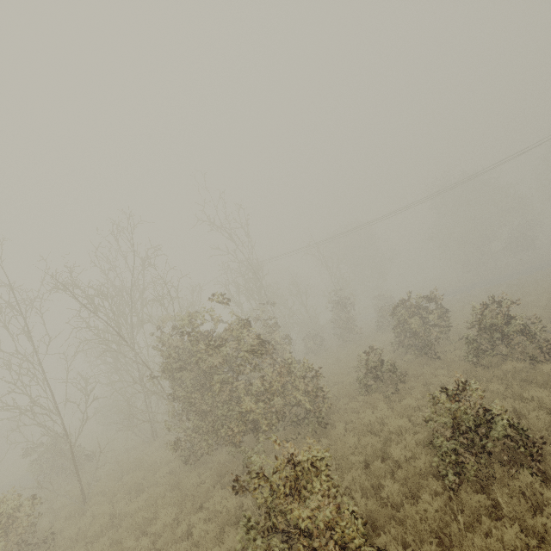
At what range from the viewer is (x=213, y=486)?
31.4ft

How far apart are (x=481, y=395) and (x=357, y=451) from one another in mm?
4185

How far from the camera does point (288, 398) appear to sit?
454 inches

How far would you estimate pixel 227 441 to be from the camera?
30.2 ft

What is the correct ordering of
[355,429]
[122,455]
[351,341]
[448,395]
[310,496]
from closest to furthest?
[310,496] < [448,395] < [355,429] < [122,455] < [351,341]

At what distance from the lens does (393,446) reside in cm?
812

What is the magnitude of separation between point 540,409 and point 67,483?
20.1 metres

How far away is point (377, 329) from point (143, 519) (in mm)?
21882

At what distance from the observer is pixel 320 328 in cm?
2678

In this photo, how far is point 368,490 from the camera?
23.3 feet

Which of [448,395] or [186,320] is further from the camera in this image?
[186,320]

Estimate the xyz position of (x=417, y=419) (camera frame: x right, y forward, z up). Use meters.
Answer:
(4.89, 9.51, -4.98)

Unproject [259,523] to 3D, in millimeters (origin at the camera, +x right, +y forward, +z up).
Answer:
(-296, 5125, -4621)

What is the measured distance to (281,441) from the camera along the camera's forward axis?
34.6 feet

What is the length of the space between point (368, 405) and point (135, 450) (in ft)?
46.6

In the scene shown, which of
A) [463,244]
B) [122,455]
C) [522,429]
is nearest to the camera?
[522,429]

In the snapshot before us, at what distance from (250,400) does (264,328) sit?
6603 mm

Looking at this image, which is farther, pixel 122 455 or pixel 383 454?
pixel 122 455

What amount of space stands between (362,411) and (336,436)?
79.9 inches

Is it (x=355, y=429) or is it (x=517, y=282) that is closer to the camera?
(x=355, y=429)

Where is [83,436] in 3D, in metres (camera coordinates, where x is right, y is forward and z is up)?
(-17.07, 24.44, -14.24)

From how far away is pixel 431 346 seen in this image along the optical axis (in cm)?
1405
